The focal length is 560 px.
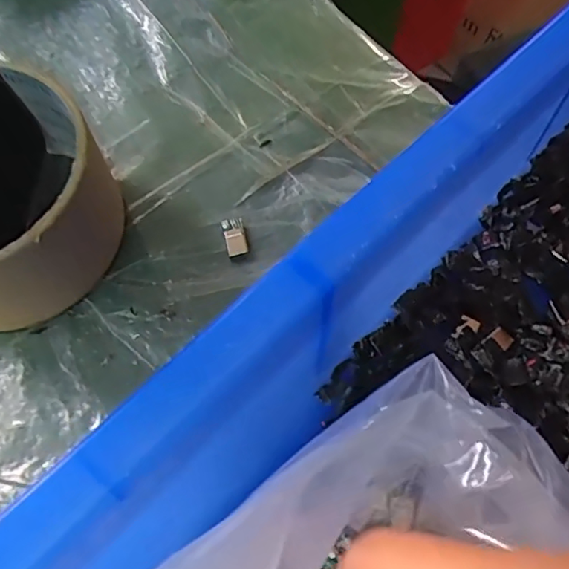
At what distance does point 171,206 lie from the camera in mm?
224

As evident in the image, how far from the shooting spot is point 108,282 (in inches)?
8.17

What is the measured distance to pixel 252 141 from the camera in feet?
0.783

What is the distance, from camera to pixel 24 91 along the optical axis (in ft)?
0.669

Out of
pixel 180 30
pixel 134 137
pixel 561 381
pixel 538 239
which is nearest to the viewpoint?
pixel 561 381

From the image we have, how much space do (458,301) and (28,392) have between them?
152mm

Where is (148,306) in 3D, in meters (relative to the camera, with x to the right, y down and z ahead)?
(-0.049, 0.008, 0.201)

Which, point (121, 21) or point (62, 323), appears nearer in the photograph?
point (62, 323)

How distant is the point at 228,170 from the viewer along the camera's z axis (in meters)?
0.232

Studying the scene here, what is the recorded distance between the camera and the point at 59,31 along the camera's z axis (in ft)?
0.887

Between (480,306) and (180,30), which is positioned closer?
(480,306)

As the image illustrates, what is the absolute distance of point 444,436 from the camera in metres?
0.137

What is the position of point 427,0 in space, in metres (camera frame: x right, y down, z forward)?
(0.246, -0.490, 0.962)

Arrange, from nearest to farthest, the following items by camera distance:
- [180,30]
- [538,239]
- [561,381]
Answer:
[561,381] → [538,239] → [180,30]

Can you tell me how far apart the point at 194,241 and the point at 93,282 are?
40 millimetres

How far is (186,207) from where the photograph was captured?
0.225 m

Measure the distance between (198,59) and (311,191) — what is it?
0.089 metres

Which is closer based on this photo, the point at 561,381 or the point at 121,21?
the point at 561,381

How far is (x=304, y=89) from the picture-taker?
0.250 meters

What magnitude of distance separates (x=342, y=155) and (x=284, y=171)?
1.04 inches

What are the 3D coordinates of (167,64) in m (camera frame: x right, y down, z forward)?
(-0.053, -0.100, 0.254)
